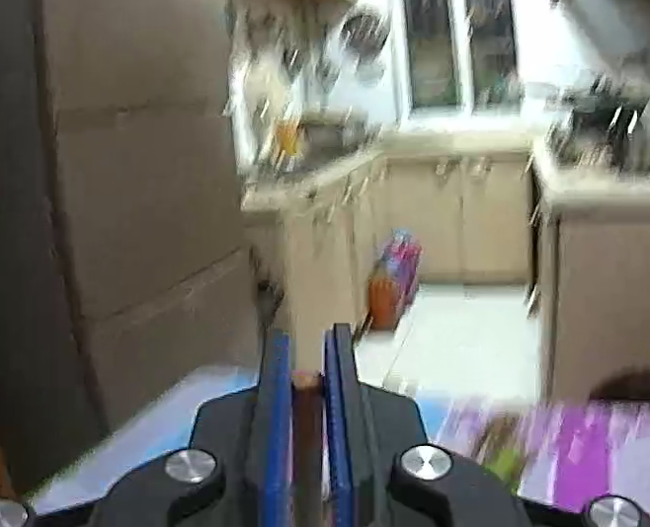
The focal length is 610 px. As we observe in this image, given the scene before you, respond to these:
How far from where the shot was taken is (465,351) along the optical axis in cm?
252.2

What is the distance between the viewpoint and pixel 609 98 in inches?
77.63

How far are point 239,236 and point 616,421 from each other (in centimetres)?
97.4

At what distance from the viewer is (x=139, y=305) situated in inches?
42.77

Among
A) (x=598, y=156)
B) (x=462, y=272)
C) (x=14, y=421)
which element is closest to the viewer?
(x=14, y=421)

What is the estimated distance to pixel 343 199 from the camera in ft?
7.879

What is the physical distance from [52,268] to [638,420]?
2.966 ft

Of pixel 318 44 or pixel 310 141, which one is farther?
pixel 318 44

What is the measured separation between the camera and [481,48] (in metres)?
3.378

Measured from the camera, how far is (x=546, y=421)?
66.8 centimetres

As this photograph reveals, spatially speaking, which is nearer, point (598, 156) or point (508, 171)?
point (598, 156)

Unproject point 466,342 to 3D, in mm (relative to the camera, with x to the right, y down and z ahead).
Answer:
(622, 356, 2612)

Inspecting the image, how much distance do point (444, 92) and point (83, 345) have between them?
3.005m

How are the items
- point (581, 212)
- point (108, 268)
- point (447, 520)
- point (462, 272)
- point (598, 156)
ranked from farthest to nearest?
point (462, 272)
point (598, 156)
point (581, 212)
point (108, 268)
point (447, 520)

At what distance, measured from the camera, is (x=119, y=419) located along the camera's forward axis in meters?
1.035

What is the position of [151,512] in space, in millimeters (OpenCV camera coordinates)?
(-22, 32, 71)

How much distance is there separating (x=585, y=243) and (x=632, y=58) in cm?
120.5

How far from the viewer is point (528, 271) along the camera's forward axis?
307.5 centimetres

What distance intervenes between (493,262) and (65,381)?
2.530 metres

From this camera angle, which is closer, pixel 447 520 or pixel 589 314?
pixel 447 520

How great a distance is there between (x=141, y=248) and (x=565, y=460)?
2.664ft

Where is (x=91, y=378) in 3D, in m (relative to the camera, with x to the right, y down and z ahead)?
(-0.403, 0.207, 0.990)

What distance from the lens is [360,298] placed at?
8.806 feet
